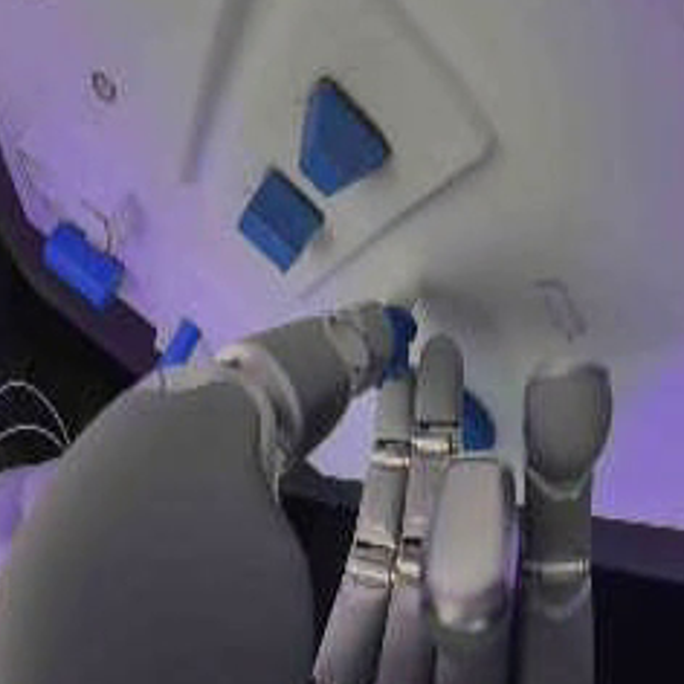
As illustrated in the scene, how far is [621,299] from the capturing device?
0.104 meters

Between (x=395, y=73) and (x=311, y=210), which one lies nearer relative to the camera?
(x=395, y=73)

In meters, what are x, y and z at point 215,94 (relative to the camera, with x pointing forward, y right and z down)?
(0.123, -0.040, -0.069)

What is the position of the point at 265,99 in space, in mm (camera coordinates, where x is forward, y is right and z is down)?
(113, -21, -59)

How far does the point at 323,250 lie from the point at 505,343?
7.2cm

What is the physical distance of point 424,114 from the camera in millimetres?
94

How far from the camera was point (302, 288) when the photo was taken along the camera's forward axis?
17.5 centimetres

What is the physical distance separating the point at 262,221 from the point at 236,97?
37mm

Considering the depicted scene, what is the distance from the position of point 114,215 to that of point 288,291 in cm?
10.3

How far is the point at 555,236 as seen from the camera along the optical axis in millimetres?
105

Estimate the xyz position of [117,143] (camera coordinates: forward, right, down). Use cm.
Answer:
(15.8, -9.7, -7.8)

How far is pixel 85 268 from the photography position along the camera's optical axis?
25.6 cm

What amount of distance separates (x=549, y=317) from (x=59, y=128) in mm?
232

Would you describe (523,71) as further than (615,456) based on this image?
No

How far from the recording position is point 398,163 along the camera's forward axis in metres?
0.106

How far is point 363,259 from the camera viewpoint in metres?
0.151

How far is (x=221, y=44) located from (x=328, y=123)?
0.139ft

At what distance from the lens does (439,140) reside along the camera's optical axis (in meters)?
0.097

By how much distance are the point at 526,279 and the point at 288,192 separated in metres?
0.078

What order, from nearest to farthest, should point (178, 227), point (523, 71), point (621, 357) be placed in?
point (523, 71)
point (621, 357)
point (178, 227)

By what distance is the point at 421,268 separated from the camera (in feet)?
0.457

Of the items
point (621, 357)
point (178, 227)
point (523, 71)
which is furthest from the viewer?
point (178, 227)

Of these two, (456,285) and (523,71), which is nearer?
(523,71)
